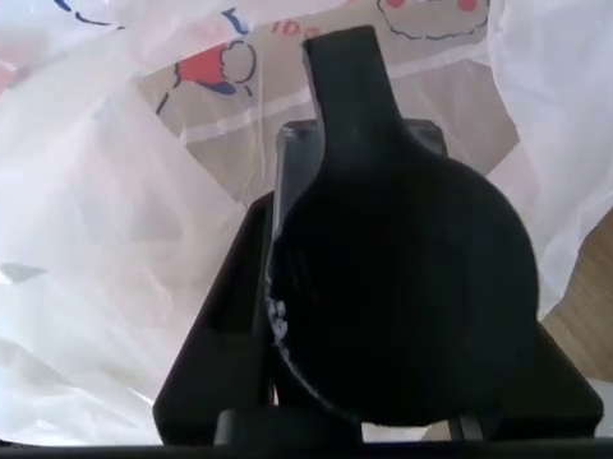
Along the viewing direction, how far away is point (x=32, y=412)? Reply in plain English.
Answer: Along the camera's viewing axis, point (x=32, y=412) is 5.1 in out.
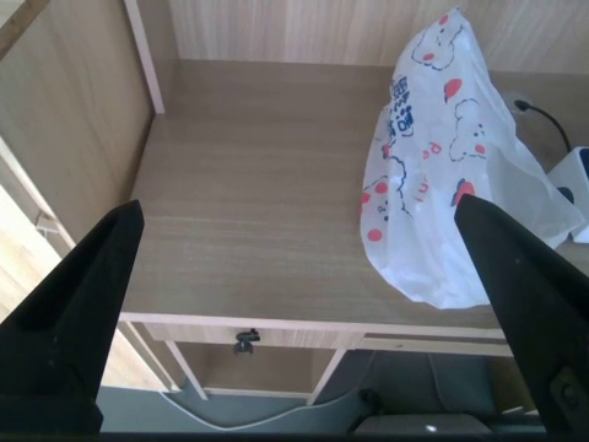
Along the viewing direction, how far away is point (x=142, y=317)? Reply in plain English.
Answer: Along the camera's viewing axis, point (x=142, y=317) is 17.6 in out.
